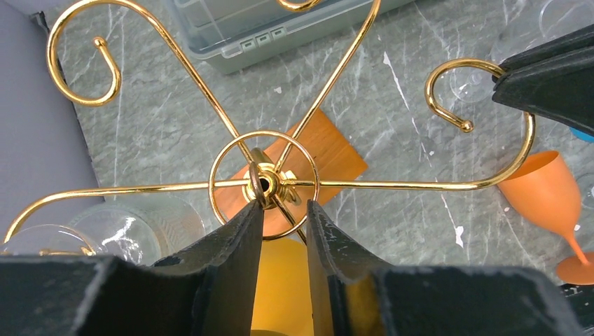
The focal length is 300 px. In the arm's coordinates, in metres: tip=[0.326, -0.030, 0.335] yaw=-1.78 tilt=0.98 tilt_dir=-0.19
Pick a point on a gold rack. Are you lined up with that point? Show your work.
Gold rack: at (277, 183)
Spot straight below the gripper: (284, 205)
Offset right in the image: about -0.003 m
Offset up in the image: about 0.012 m
Image right, in the arm's axes = (cos(yaw), sin(yaw)) = (cos(-1.78), sin(-1.78)) = (-0.208, -0.978)
Image up, in the arm's axes = (-sin(yaw), cos(yaw)) = (0.978, -0.208)
Move = offset right * image right + offset up * image up = -0.003 * (-0.208, -0.978) + 0.012 * (0.978, -0.208) = (0.012, 0.000) m
New position = tip + move = (0.326, -0.030) + (0.012, 0.000) = (0.338, -0.030) m
Distance to move = sqrt(0.012^2 + 0.000^2) = 0.012 m
Lined up (within 0.02 m)? 0.012 < 0.02, so yes
